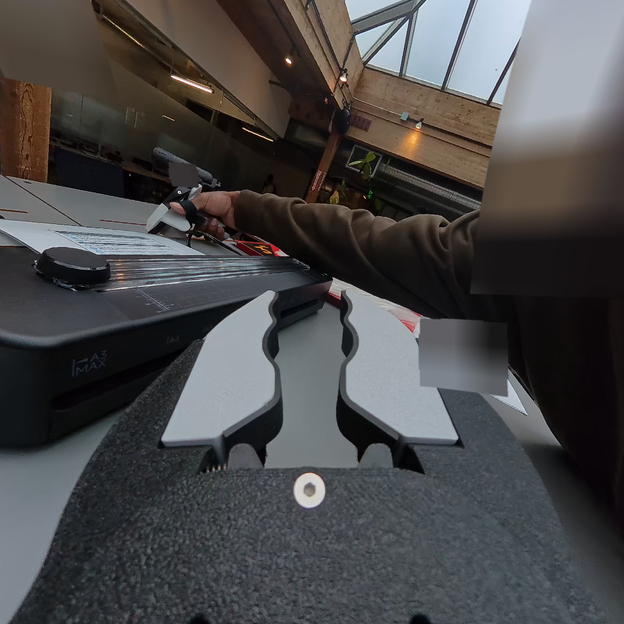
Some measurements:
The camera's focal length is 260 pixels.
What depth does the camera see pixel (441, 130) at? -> 16 feet.
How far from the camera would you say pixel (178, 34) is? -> 11 feet.
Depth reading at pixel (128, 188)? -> 13 feet.
